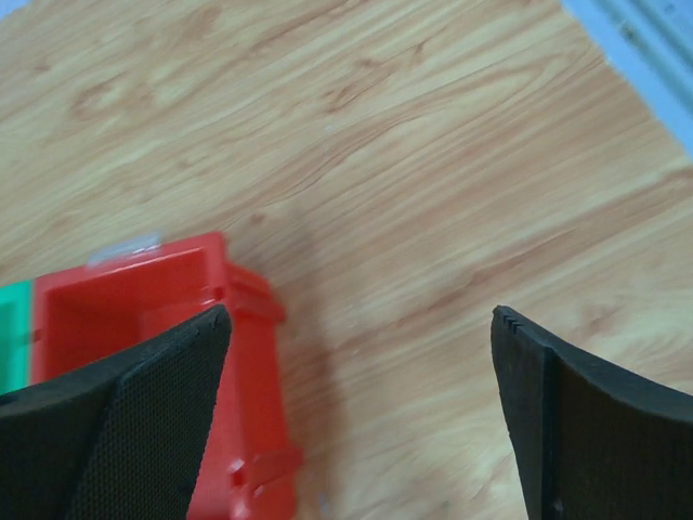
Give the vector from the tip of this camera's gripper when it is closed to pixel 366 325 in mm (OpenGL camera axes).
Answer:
(8, -23, -147)

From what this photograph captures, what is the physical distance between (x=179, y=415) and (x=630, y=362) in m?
0.240

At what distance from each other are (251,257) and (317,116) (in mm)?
114

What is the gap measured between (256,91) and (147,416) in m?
0.316

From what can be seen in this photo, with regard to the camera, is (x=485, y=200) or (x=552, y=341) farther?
(x=485, y=200)

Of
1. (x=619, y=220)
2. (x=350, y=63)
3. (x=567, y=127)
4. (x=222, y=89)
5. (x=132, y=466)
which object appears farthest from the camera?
(x=222, y=89)

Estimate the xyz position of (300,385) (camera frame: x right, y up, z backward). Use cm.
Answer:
(-2.9, -7.9, -29.8)

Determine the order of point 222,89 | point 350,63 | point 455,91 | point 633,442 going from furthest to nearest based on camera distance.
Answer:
1. point 222,89
2. point 350,63
3. point 455,91
4. point 633,442

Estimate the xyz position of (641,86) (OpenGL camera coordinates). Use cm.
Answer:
(19.3, 11.3, -28.8)

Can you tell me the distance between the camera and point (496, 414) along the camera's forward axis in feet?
0.855

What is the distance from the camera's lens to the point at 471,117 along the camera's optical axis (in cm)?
31.1

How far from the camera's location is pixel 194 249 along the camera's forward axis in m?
0.252

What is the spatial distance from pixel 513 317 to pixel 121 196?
1.121 feet

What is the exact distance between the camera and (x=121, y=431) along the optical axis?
3.50 inches

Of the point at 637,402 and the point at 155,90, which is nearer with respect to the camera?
the point at 637,402

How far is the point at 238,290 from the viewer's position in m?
0.254

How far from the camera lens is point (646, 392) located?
0.077m

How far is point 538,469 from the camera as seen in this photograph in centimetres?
10.3

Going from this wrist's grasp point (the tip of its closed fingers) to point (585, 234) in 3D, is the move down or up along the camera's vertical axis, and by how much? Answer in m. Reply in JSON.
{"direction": "up", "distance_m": 0.034}

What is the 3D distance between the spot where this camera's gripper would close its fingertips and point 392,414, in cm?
14.9

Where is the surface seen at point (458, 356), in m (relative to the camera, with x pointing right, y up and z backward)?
(0.067, -0.058, -0.275)

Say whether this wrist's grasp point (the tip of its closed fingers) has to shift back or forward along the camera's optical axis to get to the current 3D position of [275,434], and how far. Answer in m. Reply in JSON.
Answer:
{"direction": "forward", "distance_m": 0.120}

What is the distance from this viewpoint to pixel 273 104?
360mm

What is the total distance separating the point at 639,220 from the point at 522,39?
0.491ft

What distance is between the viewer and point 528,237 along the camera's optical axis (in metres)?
0.280

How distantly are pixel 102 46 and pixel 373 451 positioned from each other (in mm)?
413

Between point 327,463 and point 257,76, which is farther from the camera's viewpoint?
point 257,76
